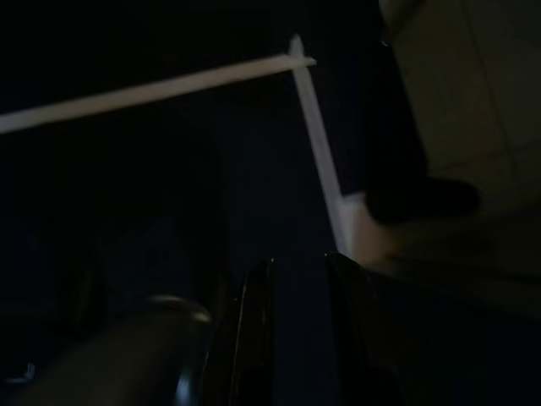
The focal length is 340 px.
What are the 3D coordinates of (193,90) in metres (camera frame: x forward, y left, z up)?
(0.562, 0.128, 0.179)

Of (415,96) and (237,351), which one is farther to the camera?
(415,96)

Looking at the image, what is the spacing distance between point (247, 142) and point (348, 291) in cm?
49.6

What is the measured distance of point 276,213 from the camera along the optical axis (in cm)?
56.2

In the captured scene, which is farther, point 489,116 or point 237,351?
point 489,116

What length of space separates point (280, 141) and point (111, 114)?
283mm

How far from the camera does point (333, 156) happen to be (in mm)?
563

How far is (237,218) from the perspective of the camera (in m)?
0.56

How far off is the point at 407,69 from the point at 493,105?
0.540 feet

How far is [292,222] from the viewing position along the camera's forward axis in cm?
56.1

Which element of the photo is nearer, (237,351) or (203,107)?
(237,351)

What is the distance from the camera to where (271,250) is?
1.835 ft

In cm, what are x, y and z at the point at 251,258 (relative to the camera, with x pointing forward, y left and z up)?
(55.9, 3.2, -9.7)

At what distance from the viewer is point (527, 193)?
583mm

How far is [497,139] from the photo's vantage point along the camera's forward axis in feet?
1.92

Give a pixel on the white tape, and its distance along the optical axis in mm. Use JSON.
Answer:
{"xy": [317, 144], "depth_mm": 562}

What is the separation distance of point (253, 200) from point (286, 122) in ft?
0.46

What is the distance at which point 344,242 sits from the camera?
56.0cm
